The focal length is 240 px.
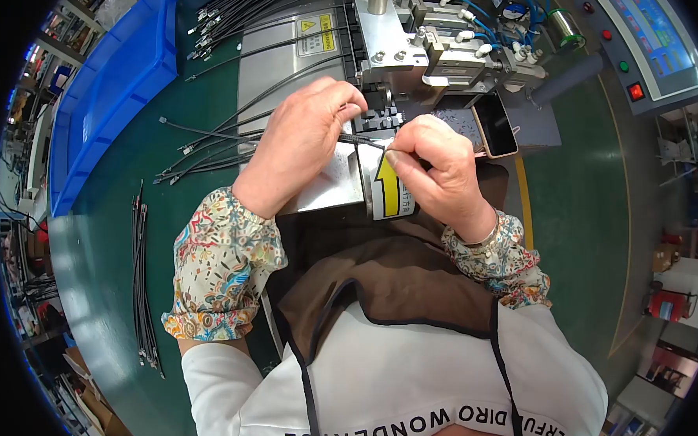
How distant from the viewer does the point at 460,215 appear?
0.661 feet

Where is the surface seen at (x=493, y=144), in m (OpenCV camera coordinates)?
(0.443, -0.225, 0.624)

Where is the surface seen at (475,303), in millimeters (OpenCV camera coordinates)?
(122, 85, 202)

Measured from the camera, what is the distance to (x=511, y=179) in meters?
1.089

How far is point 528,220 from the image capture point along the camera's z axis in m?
1.094

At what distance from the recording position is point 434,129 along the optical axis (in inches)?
7.32

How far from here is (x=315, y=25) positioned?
0.263 metres

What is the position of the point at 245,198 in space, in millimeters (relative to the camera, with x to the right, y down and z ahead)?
(-85, -15, 184)

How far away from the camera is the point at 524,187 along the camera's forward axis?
1.073 meters

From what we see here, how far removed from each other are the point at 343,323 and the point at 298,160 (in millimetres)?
148

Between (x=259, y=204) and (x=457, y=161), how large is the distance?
0.163 metres

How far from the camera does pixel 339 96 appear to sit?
180mm

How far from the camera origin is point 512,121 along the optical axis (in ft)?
1.259

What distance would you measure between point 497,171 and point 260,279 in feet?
1.940

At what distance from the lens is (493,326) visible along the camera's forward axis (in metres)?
0.173
